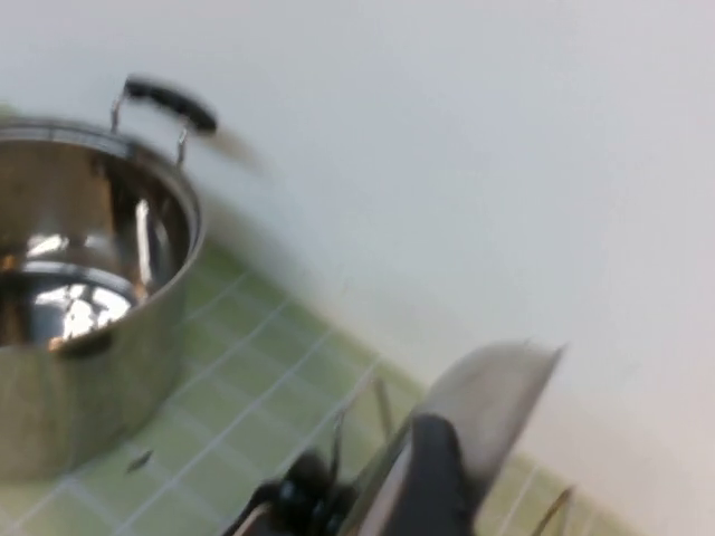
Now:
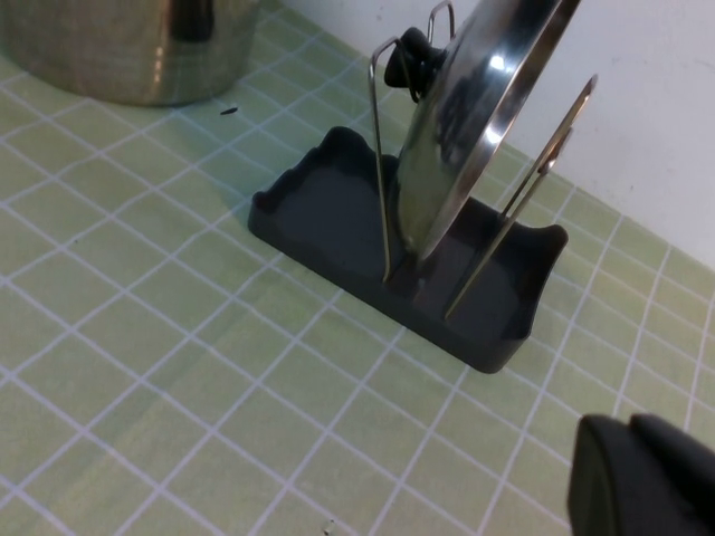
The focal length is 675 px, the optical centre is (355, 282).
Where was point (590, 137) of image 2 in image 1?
[612, 451]
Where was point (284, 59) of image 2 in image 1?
[229, 356]
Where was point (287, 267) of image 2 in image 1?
out of view
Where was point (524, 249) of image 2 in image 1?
out of view
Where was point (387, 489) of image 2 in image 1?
out of view
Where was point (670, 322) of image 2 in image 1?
out of view
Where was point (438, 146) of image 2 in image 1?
out of view
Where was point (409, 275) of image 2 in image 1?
out of view
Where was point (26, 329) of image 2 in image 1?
out of view
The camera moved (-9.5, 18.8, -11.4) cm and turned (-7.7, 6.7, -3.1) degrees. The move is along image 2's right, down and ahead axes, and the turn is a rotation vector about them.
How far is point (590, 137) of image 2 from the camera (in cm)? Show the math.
Same point in image 1: (612, 451)
Lens distortion: small
Corrected for the turn = (612, 451) rotated by (7.7, -6.7, 3.1) degrees = (514, 364)
Shift in y = 364 - 137 = 227 px
Pixels from centre = 364 - 282 = 82 px
Depth = (focal length * move down - pixels from centre * move ahead) / shift = (675 * 18.8 - 82 * (-11.4)) / 227 = (12690 - (-934.8)) / 227 = 13624.8 / 227 = 60.0 cm
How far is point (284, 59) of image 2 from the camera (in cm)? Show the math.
Same point in image 1: (229, 356)
Lens distortion: small
Corrected for the turn = (229, 356) rotated by (7.7, -6.7, 3.1) degrees = (144, 257)
Shift in y = 257 - 59 = 198 px
Pixels from centre = 257 - 282 = -25 px
Depth = (focal length * move down - pixels from centre * move ahead) / shift = (675 * 18.8 - (-25) * (-11.4)) / 198 = (12690 - 285) / 198 = 12405 / 198 = 62.7 cm
